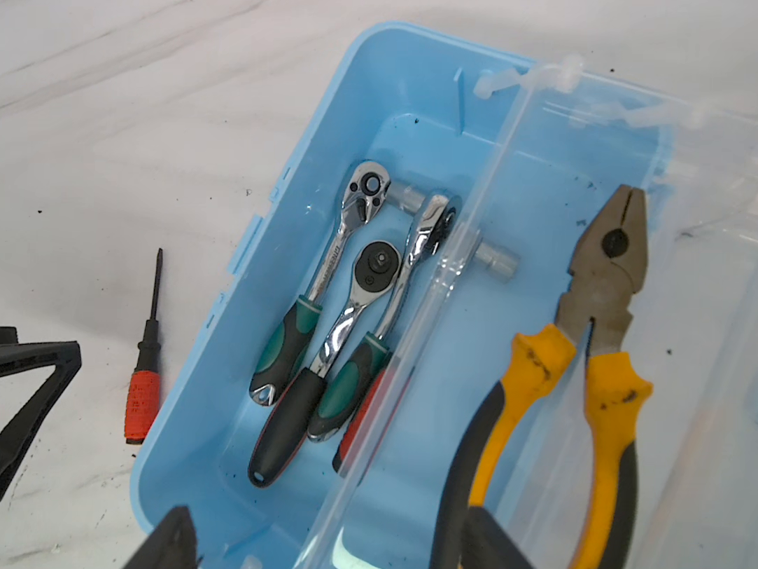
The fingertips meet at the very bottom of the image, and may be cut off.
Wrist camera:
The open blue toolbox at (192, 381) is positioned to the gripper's left.
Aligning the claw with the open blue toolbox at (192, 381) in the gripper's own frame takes 62 mm left and 64 mm down.
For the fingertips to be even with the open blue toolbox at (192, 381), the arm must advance 124 mm.
